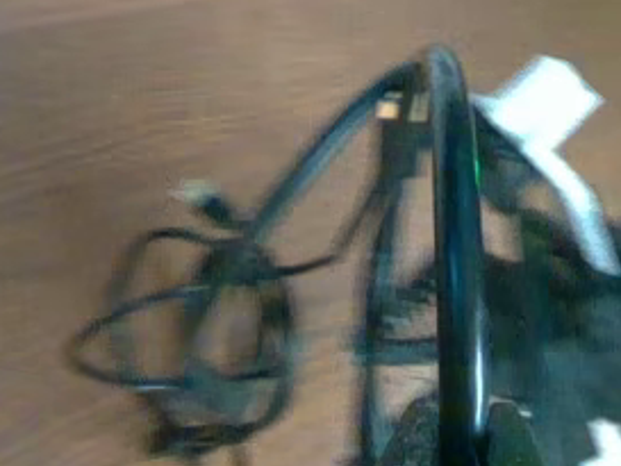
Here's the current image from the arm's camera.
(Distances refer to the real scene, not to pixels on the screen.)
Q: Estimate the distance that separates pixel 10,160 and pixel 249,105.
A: approx 6 inches
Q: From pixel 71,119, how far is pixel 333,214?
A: ~7 inches
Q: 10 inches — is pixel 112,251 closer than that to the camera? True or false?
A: false
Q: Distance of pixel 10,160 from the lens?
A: The camera is 19 inches from pixel 10,160.
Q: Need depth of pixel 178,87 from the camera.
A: Estimated at 20 inches.
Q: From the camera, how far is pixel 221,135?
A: Its depth is about 20 inches.
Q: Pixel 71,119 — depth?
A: About 19 inches.
